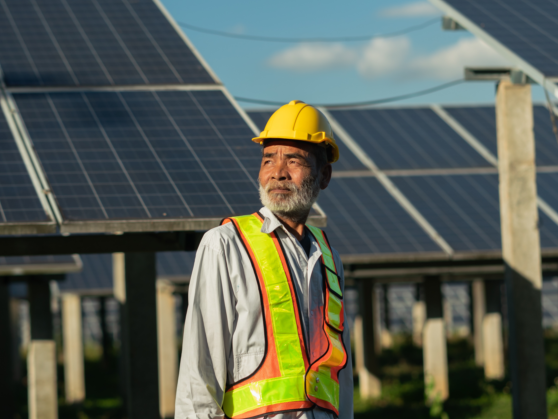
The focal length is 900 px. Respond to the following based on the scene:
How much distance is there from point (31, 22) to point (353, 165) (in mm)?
6328

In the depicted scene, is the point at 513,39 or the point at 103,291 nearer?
the point at 513,39

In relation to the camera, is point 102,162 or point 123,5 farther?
point 123,5

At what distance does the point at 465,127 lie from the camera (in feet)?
55.8

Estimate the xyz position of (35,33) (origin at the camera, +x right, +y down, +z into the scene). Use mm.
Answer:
(-2559, -1853, 9573)

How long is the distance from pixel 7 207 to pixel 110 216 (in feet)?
2.40

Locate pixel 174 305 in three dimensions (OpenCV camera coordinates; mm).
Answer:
(-2070, 1887, 17771)

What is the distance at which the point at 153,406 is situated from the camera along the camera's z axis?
25.6ft

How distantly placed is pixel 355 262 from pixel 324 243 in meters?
8.05

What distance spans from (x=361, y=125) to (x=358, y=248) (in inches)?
217

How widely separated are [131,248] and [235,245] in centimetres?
381

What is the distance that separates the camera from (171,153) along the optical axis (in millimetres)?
7373

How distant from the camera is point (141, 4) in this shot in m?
10.7

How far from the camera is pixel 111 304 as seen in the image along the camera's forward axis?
46.0m

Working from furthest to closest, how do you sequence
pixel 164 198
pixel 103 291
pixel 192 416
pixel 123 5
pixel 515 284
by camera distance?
pixel 103 291, pixel 123 5, pixel 515 284, pixel 164 198, pixel 192 416

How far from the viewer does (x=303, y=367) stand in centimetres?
340

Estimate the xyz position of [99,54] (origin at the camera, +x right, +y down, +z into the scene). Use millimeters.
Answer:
(-1821, -1574, 9205)

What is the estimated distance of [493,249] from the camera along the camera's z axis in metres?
11.8

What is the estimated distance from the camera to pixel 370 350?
19.1 metres

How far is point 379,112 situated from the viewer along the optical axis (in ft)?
58.9

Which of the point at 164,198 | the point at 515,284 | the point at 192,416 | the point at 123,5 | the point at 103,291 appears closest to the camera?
the point at 192,416

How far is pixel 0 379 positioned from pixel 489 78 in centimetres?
856

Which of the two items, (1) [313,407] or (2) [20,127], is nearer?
(1) [313,407]
